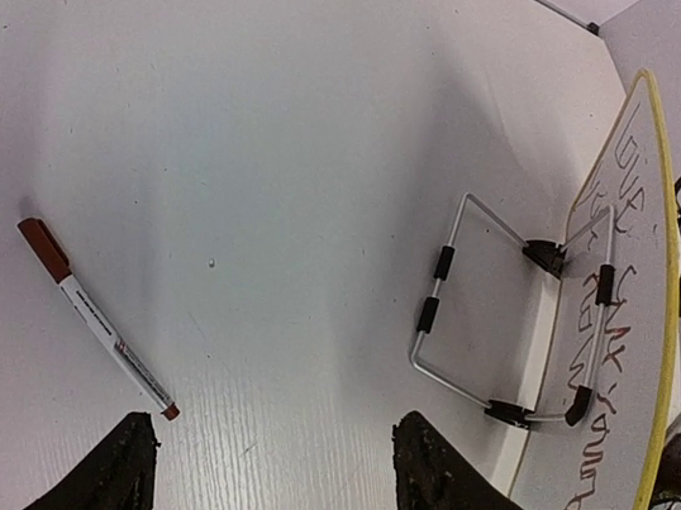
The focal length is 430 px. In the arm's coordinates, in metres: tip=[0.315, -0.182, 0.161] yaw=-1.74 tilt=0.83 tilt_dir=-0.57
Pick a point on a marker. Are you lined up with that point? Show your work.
Marker: at (34, 230)
Where the gripper would land if lowered straight down: (173, 377)
Gap right in the picture ≈ -0.088 m
Gap up in the picture ≈ 0.078 m
Picture right, in the arm's axes = (cos(yaw), sin(yaw)) = (cos(-1.74), sin(-1.74)) = (-0.168, -0.986)
Picture up, in the arm's axes = (-sin(yaw), cos(yaw)) = (0.986, -0.168)
Move = gap right × picture right + gap up × picture up = -0.088 × (-0.168, -0.986) + 0.078 × (0.986, -0.168) = (0.092, 0.074) m
Target = tip + move = (0.315, -0.182) + (0.092, 0.074) = (0.407, -0.108) m
Distance to move = √(0.092² + 0.074²) = 0.118 m
Lined up (within 0.02 m)? 0.118 ≥ 0.02, so no
